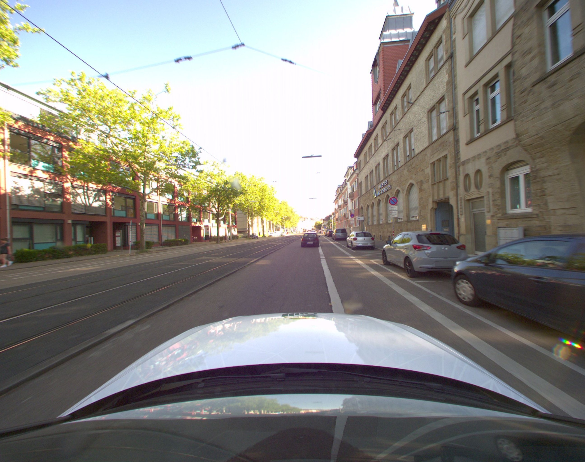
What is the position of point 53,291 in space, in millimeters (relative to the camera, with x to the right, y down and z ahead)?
(-6744, 1680, 6064)

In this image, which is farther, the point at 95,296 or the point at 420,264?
the point at 420,264

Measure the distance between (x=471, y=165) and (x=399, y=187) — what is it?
28.5 ft

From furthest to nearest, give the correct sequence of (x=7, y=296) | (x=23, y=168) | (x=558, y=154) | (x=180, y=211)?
(x=180, y=211)
(x=23, y=168)
(x=558, y=154)
(x=7, y=296)

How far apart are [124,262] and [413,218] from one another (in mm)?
20757

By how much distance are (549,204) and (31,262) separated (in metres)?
27.5

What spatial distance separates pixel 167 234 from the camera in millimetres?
31702

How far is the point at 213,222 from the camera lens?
46.6 metres

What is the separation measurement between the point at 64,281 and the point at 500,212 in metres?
16.4

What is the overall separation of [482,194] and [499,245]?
788 centimetres

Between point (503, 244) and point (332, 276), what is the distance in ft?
14.6

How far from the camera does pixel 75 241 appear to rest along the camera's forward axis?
1964 centimetres

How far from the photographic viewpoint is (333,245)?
21565 millimetres

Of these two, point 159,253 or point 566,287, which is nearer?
point 566,287

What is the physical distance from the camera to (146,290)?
5.55 metres

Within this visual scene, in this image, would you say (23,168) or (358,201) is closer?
(23,168)

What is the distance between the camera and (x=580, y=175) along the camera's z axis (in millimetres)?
5918

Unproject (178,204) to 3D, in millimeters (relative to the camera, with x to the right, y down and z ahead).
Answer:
(-18591, -3994, 34500)

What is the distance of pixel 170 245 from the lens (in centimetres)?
2973

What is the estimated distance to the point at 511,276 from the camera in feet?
11.0

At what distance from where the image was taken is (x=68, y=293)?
5.62 metres

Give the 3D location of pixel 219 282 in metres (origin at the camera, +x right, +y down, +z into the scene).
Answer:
(-2.36, 1.60, 6.67)

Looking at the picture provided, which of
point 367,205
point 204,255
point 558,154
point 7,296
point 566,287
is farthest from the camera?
point 367,205
